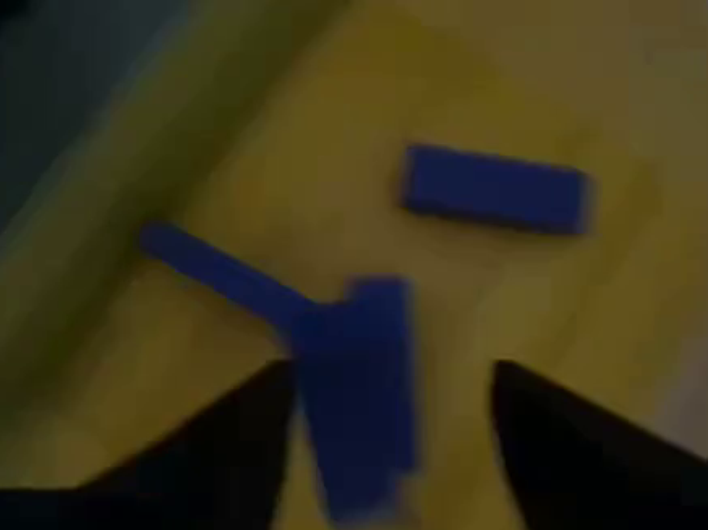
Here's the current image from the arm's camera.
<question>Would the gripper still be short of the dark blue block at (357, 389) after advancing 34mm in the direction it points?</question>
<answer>yes</answer>
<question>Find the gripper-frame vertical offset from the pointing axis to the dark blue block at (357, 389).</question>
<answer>43mm down</answer>
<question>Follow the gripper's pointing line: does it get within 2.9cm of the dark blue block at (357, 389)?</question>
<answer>no</answer>
